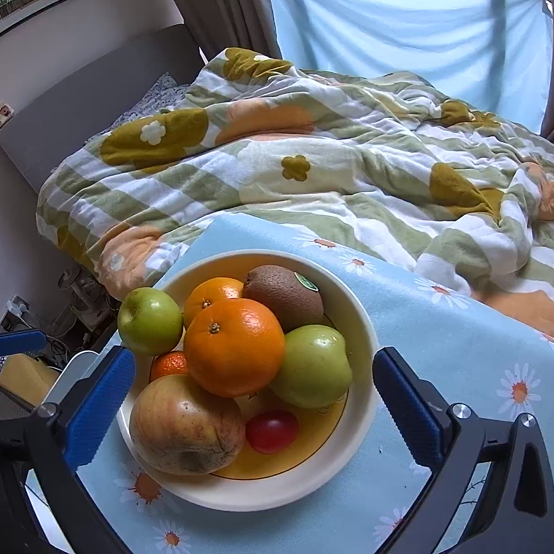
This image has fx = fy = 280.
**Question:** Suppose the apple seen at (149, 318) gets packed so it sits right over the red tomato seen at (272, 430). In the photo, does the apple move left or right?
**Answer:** Right

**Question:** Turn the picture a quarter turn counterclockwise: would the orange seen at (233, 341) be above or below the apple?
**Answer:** Above

